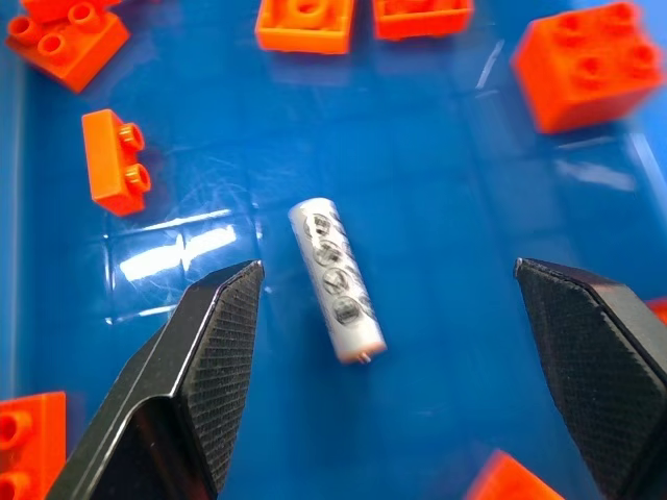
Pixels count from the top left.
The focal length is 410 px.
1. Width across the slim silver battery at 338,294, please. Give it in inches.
Something like 0.6 in.
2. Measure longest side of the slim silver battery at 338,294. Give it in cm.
5.2 cm, roughly.
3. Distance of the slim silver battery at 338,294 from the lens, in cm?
The camera is 11.9 cm from the slim silver battery at 338,294.
